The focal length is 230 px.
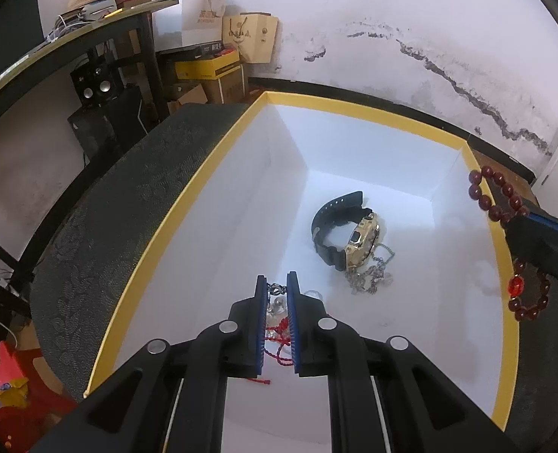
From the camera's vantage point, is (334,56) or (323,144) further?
(334,56)

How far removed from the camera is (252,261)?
0.225m

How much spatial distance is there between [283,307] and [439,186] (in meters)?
0.242

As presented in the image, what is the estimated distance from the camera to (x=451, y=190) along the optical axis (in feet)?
0.706

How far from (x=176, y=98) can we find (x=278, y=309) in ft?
3.531

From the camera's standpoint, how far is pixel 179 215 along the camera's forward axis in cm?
13.7

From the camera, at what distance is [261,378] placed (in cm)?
16.1

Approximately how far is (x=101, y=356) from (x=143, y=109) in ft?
3.322

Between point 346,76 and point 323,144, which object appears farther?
point 346,76

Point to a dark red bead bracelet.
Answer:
[499, 201]

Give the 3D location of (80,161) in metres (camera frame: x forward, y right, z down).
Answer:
(0.828, -1.020, -0.331)

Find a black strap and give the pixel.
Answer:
(348, 235)

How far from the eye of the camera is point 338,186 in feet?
0.929

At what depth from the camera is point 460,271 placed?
0.171 meters

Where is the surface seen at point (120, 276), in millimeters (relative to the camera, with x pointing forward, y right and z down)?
(211, -178, 57)

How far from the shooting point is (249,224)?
250 mm

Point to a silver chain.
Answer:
(371, 277)

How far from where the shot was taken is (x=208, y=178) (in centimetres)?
16.2

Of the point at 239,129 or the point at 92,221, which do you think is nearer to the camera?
the point at 239,129

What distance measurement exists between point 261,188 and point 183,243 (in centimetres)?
15.1
